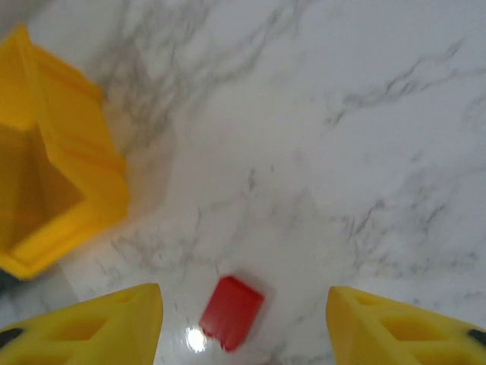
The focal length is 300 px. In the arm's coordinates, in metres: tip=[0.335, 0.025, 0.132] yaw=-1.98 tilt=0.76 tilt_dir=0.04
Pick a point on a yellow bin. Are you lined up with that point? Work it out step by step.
Yellow bin: pixel (64, 192)
Where the gripper would land if lowered vertically: (313, 278)
Gap right in the image ~ -0.239 m
Gap up in the image ~ 0.077 m
Image right, in the arm's axes = (cos(yaw), sin(yaw)) = (cos(-1.98), sin(-1.98)) = (-0.398, -0.917)
Image up, in the arm's axes = (-sin(yaw), cos(yaw)) = (0.917, -0.398)
Move = gap right * image right + gap up * image up = -0.239 * (-0.398, -0.917) + 0.077 * (0.917, -0.398) = (0.166, 0.189) m
Target = tip + move = (0.335, 0.025) + (0.166, 0.189) = (0.501, 0.214) m
Length of the move = sqrt(0.166**2 + 0.189**2) = 0.252 m
Lined up (within 0.02 m)? 0.252 >= 0.02, so no
